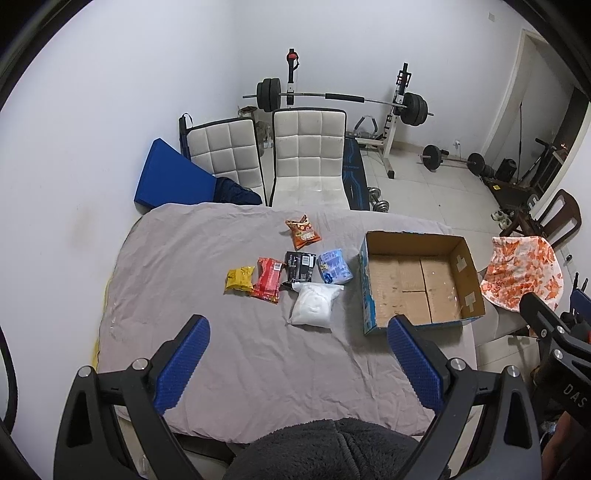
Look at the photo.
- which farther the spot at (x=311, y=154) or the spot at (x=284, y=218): The spot at (x=311, y=154)
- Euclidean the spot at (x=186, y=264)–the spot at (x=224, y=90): 146 cm
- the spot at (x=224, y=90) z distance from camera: 132 cm
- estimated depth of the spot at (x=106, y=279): 54 cm
